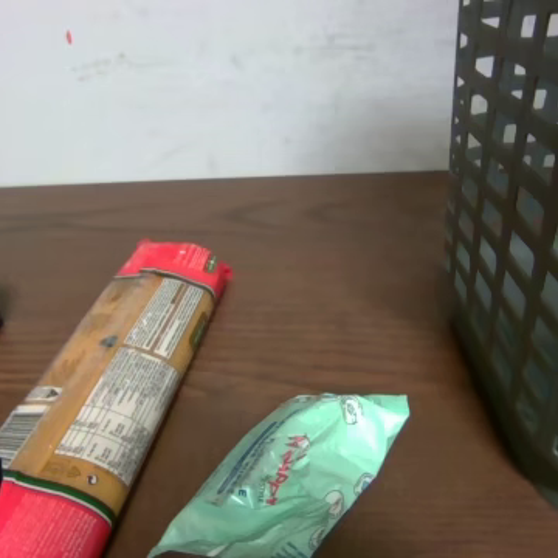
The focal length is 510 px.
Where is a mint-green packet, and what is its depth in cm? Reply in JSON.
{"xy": [295, 473], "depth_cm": 22.4}
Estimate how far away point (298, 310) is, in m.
0.395
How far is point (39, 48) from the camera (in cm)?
54.0
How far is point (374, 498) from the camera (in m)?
0.262
